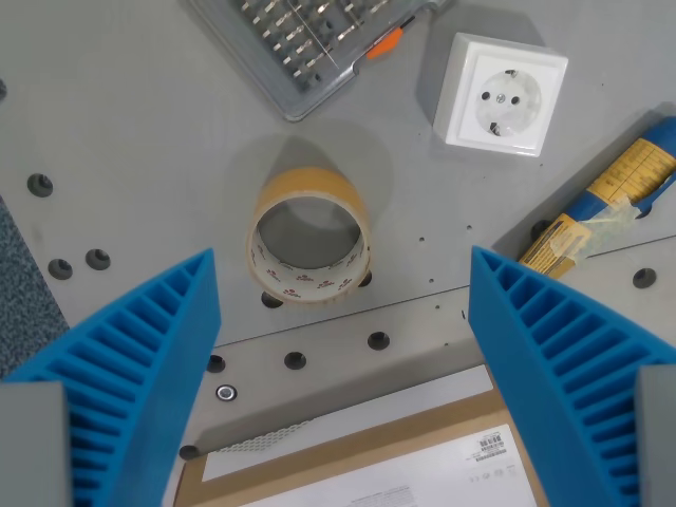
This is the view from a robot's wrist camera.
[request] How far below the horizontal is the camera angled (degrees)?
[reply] 64°
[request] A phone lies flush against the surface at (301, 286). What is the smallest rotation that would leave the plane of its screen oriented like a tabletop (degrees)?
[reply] 88°
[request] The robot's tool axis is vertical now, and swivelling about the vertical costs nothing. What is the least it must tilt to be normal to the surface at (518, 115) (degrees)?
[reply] 54°
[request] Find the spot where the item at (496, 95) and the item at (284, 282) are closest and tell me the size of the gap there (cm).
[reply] 7 cm
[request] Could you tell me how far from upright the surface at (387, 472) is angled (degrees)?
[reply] 82°
